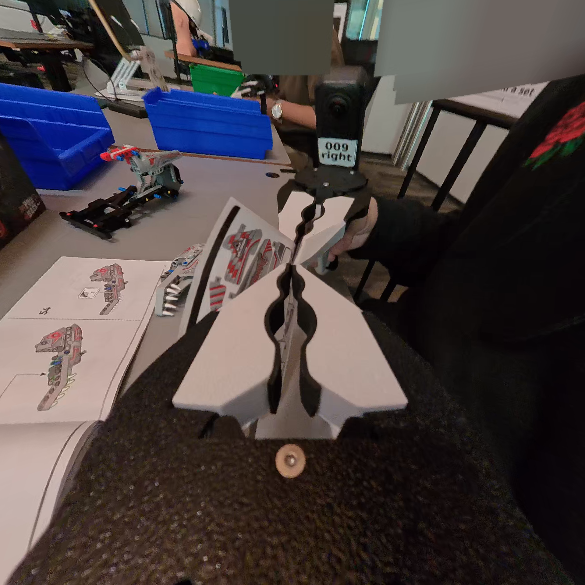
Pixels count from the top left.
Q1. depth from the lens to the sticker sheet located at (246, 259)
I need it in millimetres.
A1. Roughly 140 millimetres

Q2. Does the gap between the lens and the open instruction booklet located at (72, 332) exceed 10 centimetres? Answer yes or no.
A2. Yes

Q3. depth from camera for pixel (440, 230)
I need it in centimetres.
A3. Roughly 33.4 centimetres

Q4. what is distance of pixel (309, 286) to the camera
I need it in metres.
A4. Roughly 0.113 metres

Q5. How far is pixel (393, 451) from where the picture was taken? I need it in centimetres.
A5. Roughly 5.2 centimetres

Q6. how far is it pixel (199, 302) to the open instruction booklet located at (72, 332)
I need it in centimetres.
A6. Roughly 20.0 centimetres

